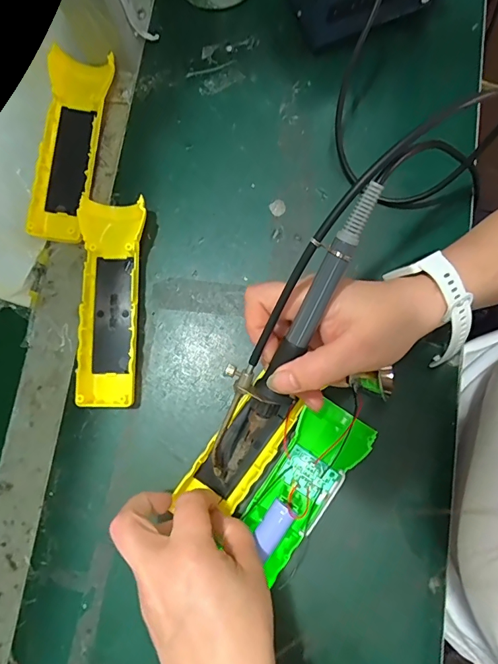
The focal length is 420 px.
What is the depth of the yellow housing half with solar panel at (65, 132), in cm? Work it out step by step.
Edge pixels: (81, 62), (58, 242)
Physical size ≈ 15.5 cm
Size in the image = √((81 − 58)² + (242 − 62)²) = 181 px
Depth = focal length × physical size ÷ size in the image = 420 × 15.5 ÷ 181 = 36.0 cm
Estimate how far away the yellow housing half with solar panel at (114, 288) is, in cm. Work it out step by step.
Edge pixels: (112, 206), (108, 407)
Physical size ≈ 15.9 cm
Size in the image = √((112 − 108)² + (407 − 206)²) = 201 px
Depth = focal length × physical size ÷ size in the image = 420 × 15.9 ÷ 201 = 33.2 cm
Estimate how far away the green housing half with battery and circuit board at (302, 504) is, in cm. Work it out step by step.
Edge pixels: (376, 431), (266, 581)
Physical size ≈ 13.1 cm
Size in the image = √((376 − 266)² + (581 − 431)²) = 186 px
Depth = focal length × physical size ÷ size in the image = 420 × 13.1 ÷ 186 = 29.6 cm
